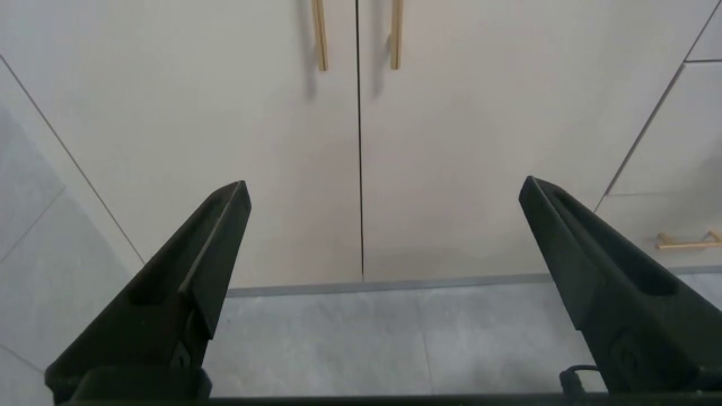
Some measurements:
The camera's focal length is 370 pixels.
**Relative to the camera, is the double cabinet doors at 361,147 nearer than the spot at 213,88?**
No

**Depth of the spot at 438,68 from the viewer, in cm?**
43.3 cm

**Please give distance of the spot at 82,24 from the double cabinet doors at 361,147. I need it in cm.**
33.1 cm

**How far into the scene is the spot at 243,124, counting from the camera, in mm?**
465 mm

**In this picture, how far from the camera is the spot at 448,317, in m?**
0.788 m

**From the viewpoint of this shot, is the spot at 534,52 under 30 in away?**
Yes

